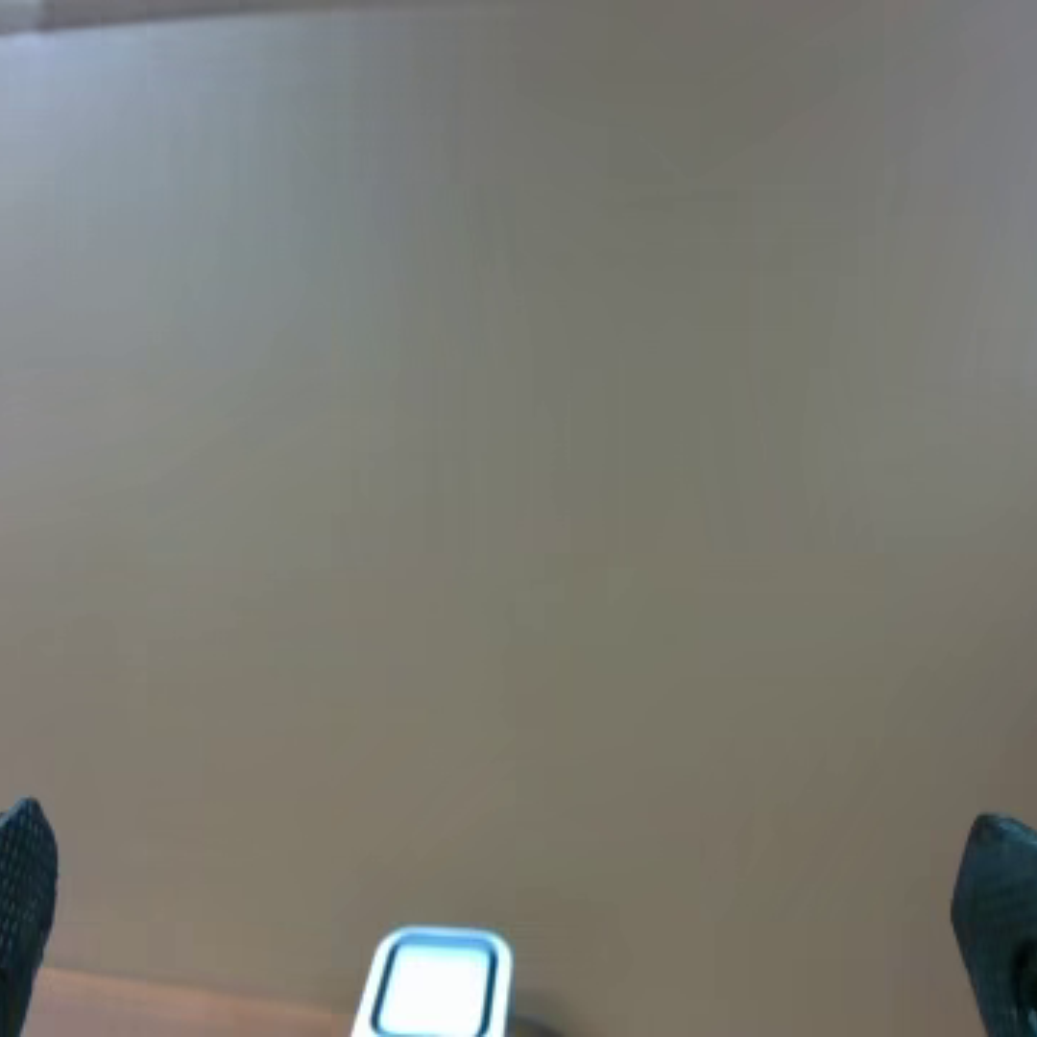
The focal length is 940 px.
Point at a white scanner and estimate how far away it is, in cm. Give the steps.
Location: (433, 989)
Opposite edges: (367, 982), (511, 982)
Span in the image = 511 - 367 = 144 px
Physical span ≈ 9.1 cm
Distance = focal length * physical span / span in the image = 940 * 9.1 / 144 = 59.4 cm
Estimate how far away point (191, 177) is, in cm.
67.6
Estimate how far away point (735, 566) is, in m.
0.608
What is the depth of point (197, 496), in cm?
69.3
